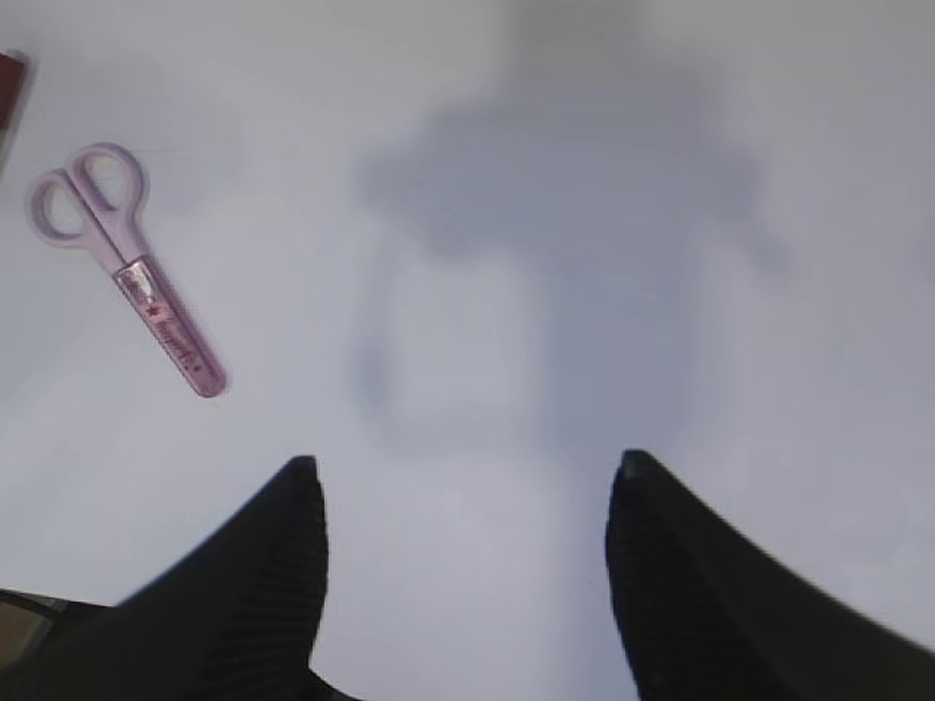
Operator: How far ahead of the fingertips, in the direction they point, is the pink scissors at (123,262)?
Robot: 208 mm
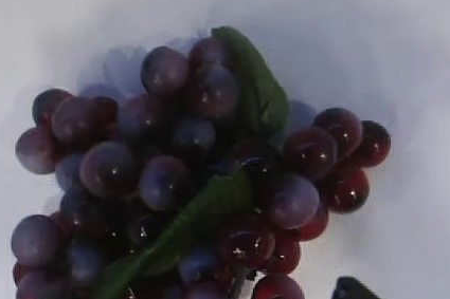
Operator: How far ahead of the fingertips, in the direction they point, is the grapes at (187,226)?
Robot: 40 mm
